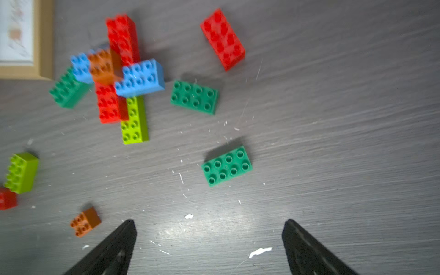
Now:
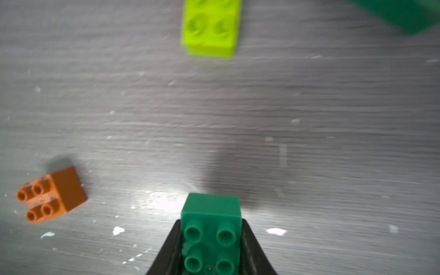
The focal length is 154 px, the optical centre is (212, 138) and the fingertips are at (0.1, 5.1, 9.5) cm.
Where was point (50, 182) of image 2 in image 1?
[83, 215]
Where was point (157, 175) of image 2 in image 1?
[130, 201]
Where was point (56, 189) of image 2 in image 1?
[86, 218]
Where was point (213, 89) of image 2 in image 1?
[145, 155]
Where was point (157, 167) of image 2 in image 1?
[129, 197]
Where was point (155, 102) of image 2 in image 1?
[123, 167]
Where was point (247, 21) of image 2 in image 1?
[150, 124]
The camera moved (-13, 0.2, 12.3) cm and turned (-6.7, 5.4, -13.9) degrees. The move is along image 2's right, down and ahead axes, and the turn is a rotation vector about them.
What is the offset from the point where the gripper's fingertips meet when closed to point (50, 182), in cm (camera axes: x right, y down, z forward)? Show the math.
In image 1: (83, 215)
Lens distortion: small, but non-square pixels can throw off triangulation
Depth ≈ 11.8 cm
Right of the camera ≈ -12.4 cm
Down from the camera ≈ 3.2 cm
From the fingertips = (right, down, depth) - fingertips = (-12.4, 3.2, 11.8) - (0.1, 5.1, 9.5) = (-12.5, -1.9, 2.3) cm
Between the fingers? no
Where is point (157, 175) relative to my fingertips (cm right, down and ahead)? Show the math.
In image 1: (130, 201)
Lens distortion: small
With the camera's turn undone = (130, 201) rotated by (6.7, -5.4, 13.9) degrees = (102, 161)
Disparity in x = 102 - 157 = -55 px
Pixels from centre = 102 - 212 = -110 px
Depth = (focal length · move right - pixels from centre · move ahead) / disparity = (154 · (-13) - (-110) · 12.3) / (-55) = (-2002 - (-1353)) / (-55) = -649 / (-55) = 11.8 cm
Right of the camera ≈ -4.2 cm
Down from the camera ≈ 2.6 cm
From the fingertips = (right, down, depth) - fingertips = (-4.2, 2.6, 11.8) - (0.1, 5.1, 9.5) = (-4.3, -2.5, 2.3) cm
Between the fingers? no
